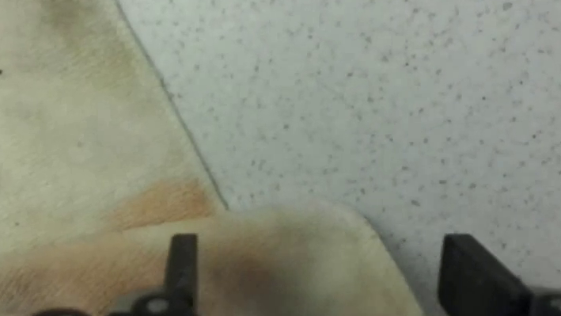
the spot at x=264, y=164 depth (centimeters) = 20.3
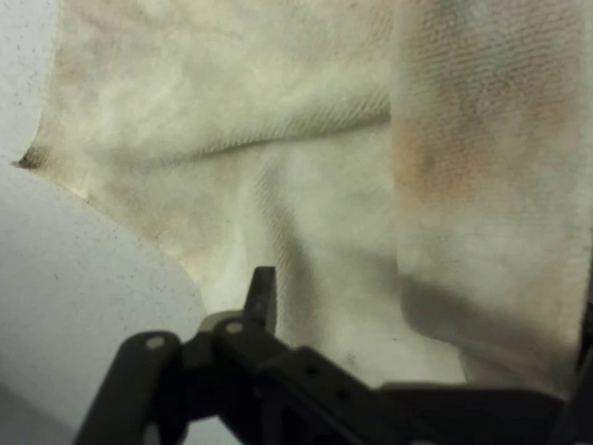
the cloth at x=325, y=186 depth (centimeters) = 18.7
